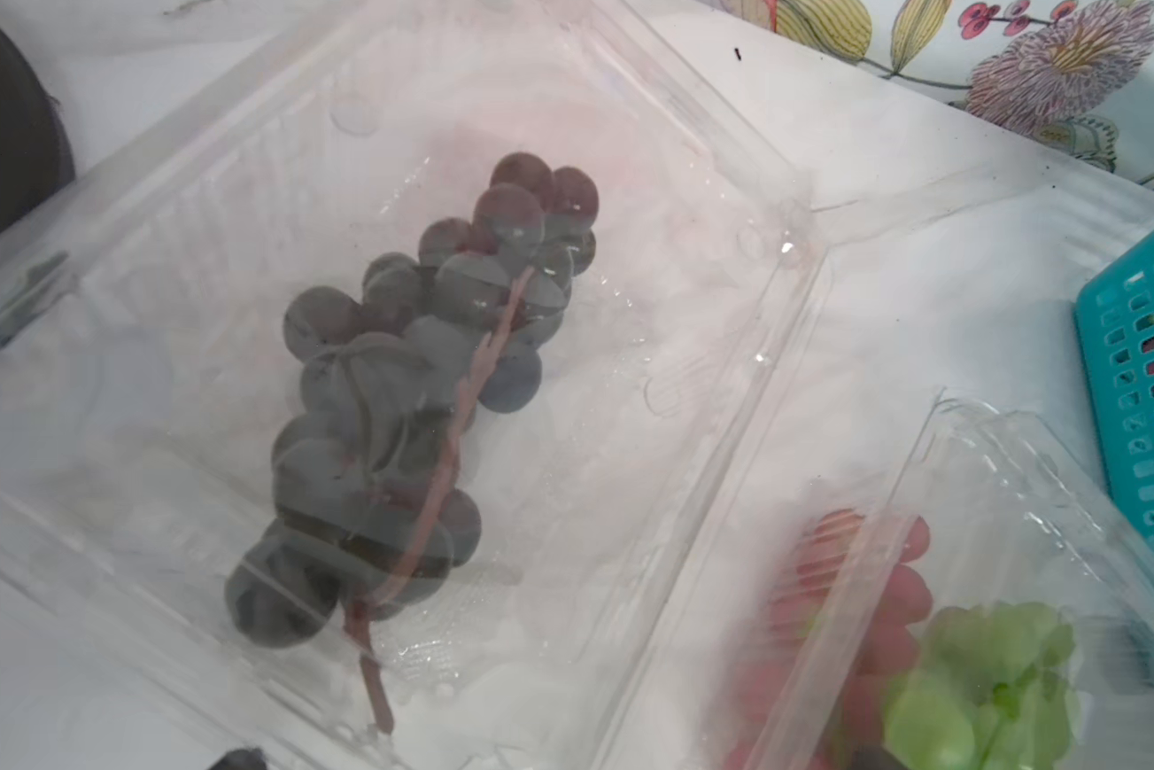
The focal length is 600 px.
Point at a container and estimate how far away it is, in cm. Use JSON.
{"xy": [74, 400], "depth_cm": 14.4}
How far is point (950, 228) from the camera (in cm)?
29.8
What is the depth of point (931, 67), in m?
0.317
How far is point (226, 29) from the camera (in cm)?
18.2
